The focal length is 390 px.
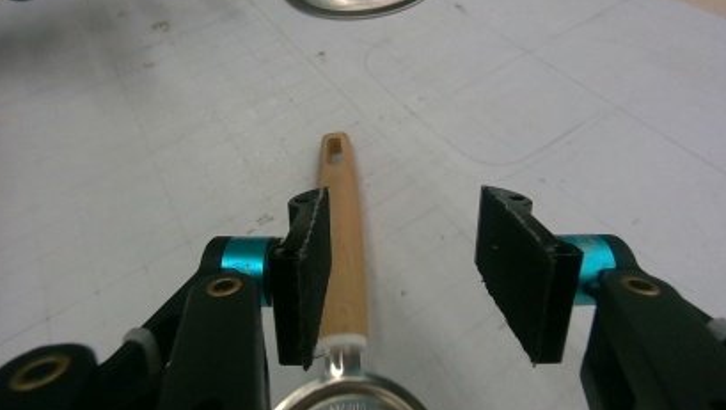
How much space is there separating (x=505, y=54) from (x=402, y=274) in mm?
180

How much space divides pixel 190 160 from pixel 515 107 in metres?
0.20

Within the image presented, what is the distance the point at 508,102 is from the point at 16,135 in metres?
0.33

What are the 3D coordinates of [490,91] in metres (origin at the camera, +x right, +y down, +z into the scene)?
(0.081, -0.072, 0.245)

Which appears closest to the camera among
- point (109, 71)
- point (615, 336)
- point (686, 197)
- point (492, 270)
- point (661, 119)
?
point (615, 336)

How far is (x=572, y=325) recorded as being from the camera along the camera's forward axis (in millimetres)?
160

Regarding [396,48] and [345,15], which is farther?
[345,15]

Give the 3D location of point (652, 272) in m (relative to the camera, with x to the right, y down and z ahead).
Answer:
(0.128, 0.030, 0.169)

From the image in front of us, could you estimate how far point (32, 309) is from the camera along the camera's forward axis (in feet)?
0.61

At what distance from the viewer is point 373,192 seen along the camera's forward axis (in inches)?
8.19

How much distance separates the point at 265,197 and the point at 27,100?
22.5 cm

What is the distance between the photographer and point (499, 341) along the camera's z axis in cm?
15.8

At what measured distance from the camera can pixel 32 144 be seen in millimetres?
259

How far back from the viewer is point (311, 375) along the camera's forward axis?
0.511 feet

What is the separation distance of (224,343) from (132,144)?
0.24 m

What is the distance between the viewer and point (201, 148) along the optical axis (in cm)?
24.1

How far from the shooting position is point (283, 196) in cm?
21.2

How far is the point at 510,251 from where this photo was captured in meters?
0.09

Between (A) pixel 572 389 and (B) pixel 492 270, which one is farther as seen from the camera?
(A) pixel 572 389

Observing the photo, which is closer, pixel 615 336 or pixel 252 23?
pixel 615 336

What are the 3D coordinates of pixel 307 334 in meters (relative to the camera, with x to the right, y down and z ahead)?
(-0.011, 0.026, 0.077)

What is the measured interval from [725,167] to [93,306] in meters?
0.32

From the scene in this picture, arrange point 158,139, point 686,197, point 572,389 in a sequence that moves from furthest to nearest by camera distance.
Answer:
1. point 158,139
2. point 686,197
3. point 572,389
